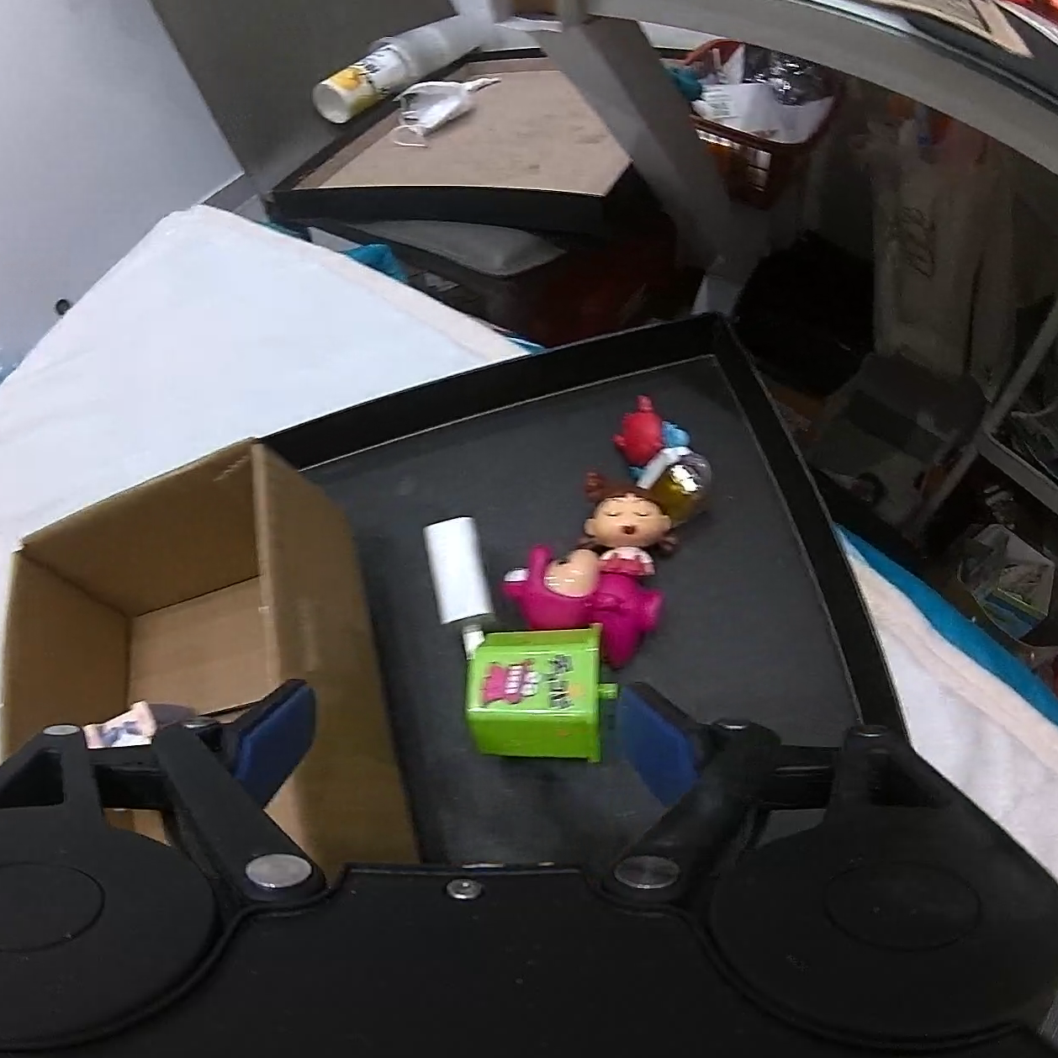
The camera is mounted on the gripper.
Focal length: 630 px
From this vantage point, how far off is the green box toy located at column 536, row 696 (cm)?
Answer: 21.8 centimetres
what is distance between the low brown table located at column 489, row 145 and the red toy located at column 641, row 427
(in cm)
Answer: 40.9 centimetres
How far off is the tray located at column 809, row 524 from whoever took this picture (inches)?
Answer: 10.0 inches
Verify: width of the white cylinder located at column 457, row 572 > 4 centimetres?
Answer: no
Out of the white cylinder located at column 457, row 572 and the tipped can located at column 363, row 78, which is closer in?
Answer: the white cylinder
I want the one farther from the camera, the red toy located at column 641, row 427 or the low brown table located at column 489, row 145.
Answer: the low brown table
